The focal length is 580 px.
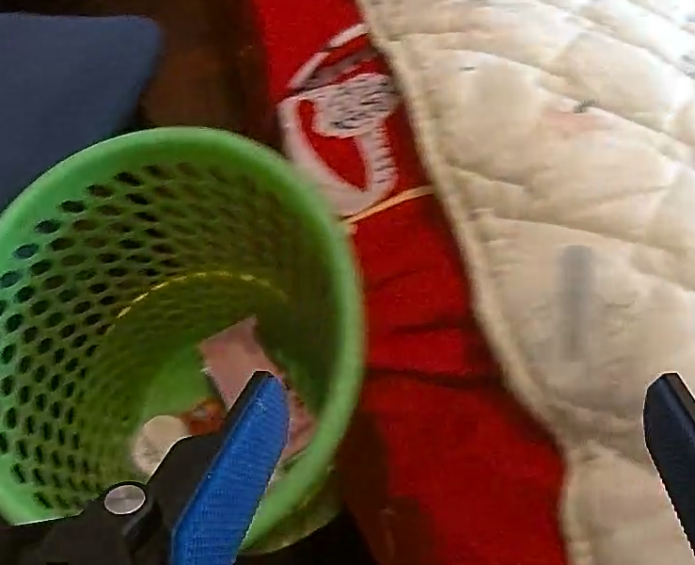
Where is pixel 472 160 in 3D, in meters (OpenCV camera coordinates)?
(0.063, -0.062, 0.286)

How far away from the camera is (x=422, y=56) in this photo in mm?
330

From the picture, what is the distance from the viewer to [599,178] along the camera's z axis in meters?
0.25

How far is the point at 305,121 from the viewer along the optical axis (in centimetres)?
40.6

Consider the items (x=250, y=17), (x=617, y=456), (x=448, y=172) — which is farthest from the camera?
(x=250, y=17)

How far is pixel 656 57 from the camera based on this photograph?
30.4cm

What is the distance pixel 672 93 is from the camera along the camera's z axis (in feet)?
0.92

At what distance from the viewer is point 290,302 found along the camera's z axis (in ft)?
1.56

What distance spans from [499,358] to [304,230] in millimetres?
152

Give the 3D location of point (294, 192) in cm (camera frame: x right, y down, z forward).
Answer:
(-3.2, -5.2, 34.1)

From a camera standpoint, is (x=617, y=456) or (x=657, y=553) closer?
(x=657, y=553)

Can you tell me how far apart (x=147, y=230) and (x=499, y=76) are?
28.4 cm

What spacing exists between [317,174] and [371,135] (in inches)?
1.71

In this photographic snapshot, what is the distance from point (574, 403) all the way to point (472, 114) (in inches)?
6.23

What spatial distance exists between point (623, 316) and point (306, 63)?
1.054 ft

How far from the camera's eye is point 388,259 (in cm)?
32.0

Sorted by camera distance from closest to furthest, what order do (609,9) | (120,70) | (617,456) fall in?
(617,456), (609,9), (120,70)

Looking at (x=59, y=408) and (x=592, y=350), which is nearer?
(x=592, y=350)

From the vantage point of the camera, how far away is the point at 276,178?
0.35 meters

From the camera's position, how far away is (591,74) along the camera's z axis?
288 mm

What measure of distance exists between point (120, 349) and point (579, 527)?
0.41m

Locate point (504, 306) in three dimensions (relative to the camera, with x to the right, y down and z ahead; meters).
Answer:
(0.067, 0.011, 0.244)

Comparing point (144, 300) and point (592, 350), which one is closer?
point (592, 350)
